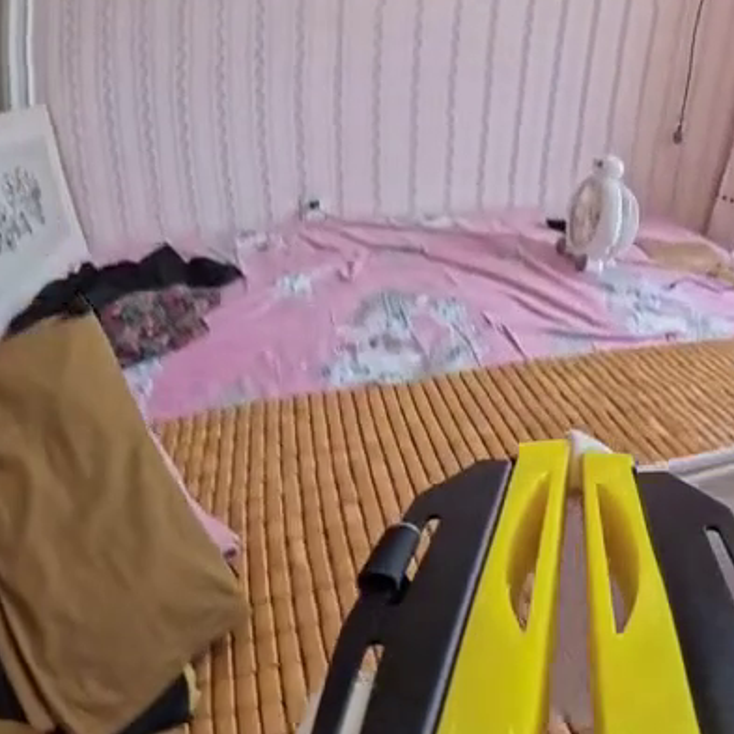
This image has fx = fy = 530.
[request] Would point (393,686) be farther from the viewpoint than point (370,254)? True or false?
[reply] False.
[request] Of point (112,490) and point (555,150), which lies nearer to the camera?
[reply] point (112,490)
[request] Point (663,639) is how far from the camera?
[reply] It's 0.2 feet away.
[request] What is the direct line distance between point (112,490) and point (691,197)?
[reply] Close to 7.9 feet.
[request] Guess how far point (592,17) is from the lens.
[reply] Its depth is about 5.4 feet.
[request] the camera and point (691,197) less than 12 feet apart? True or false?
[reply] True.
